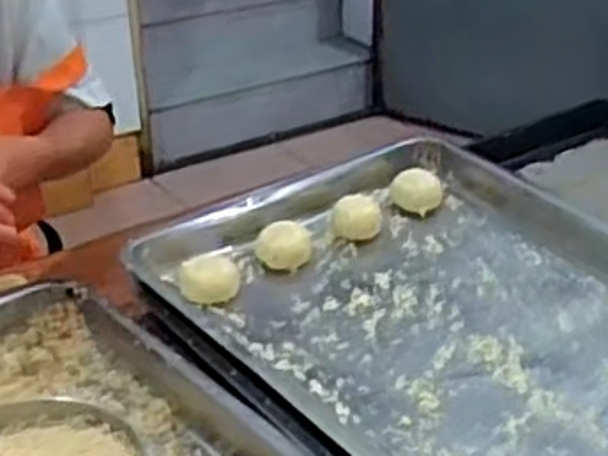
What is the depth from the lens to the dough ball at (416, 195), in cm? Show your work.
Edges: (388, 192), (444, 192)
Physical span across the view ≈ 5.9 cm
Span in the image = 444 - 388 = 56 px
Focal length ≈ 1020 px
Distance = focal length × physical span / span in the image = 1020 × 5.9 / 56 = 107.5 cm
